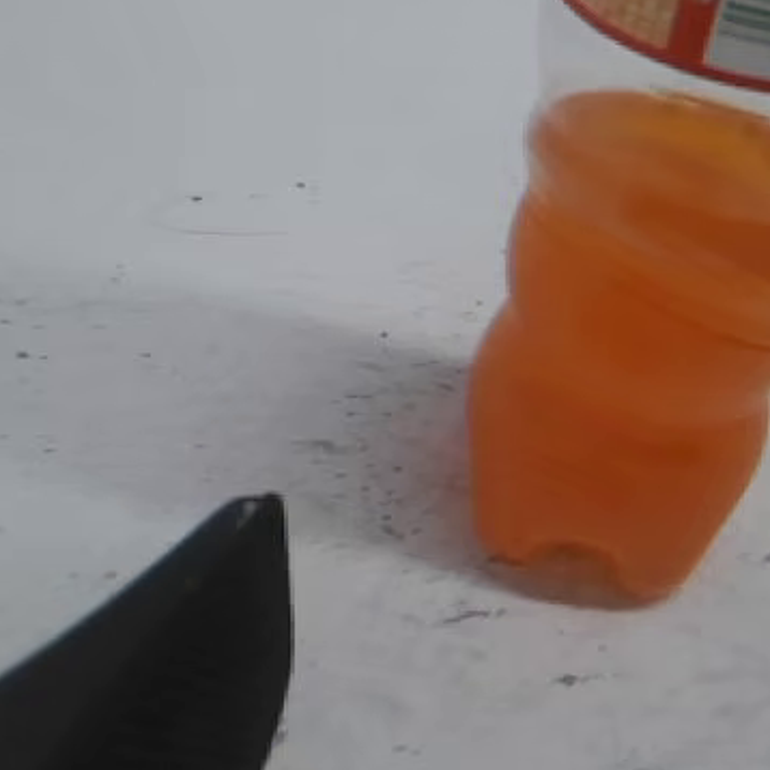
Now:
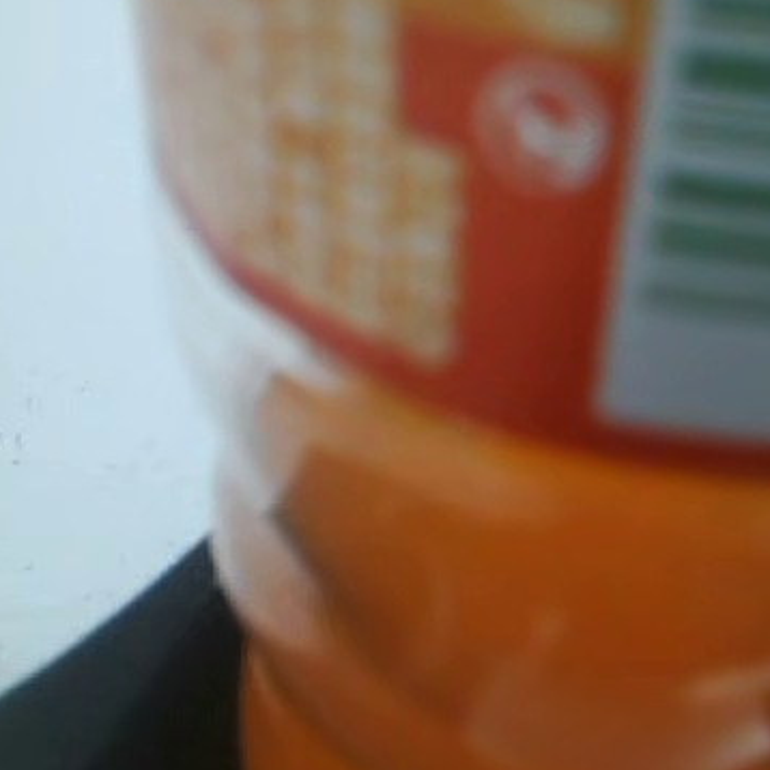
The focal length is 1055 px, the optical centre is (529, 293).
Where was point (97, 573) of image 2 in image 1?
[396, 281]
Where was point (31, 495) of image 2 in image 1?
[356, 236]
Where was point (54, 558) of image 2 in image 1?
[372, 269]
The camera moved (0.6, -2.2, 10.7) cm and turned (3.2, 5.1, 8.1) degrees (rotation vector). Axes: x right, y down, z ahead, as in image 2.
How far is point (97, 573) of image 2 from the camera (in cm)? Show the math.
Match in image 1: (396, 281)
Lens distortion: small
Without the rotation = (396, 281) rotated by (-3.2, -5.1, -8.1) degrees = (303, 366)
Disparity in y = 366 - 573 = -207 px
Pixels from centre = 366 - 293 = 73 px
Depth = (focal length · move down - pixels from centre · move ahead) / disparity = (1055 · (-2.2) - 73 · 10.7) / (-207) = (-2321 - 781.1) / (-207) = -3102.1 / (-207) = 15.0 cm
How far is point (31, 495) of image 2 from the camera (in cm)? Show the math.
Match in image 1: (356, 236)
Lens distortion: small
Without the rotation = (356, 236) rotated by (-3.2, -5.1, -8.1) degrees = (256, 326)
Disparity in x = 256 - 31 = 225 px
Pixels from centre = 256 - 529 = -273 px
Depth = (focal length · move right - pixels from centre · move ahead) / disparity = (1055 · 0.6 - (-273) · 10.7) / 225 = (633 - (-2921.1)) / 225 = 3554.1 / 225 = 15.8 cm
